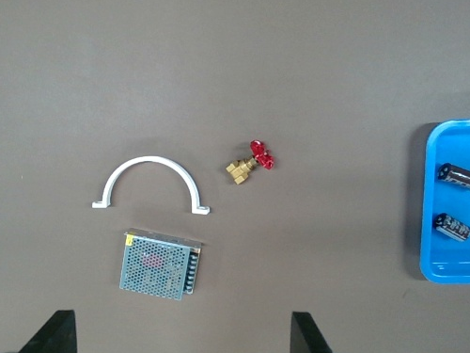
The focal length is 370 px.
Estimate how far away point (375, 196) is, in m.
0.607
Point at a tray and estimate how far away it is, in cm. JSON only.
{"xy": [467, 264], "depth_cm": 60.9}
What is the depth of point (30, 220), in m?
0.657
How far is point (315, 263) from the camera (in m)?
0.633
